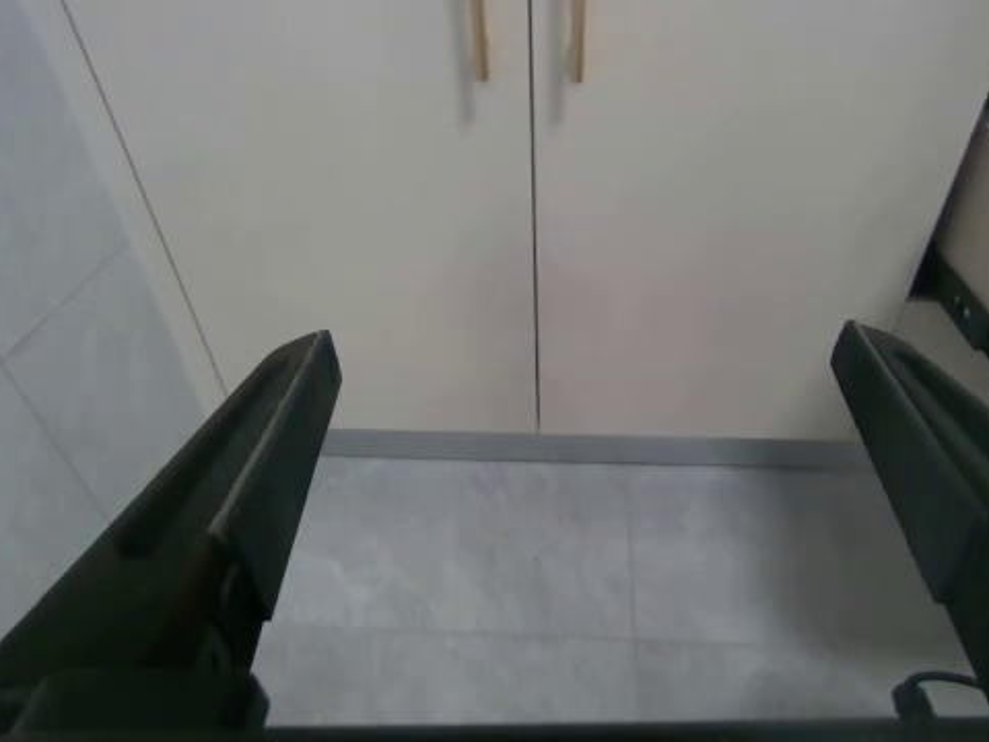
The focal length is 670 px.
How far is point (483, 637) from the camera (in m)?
0.824
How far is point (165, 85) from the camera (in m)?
0.631
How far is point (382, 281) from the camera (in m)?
0.771
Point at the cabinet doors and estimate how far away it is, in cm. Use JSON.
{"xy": [707, 186], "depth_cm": 66.9}
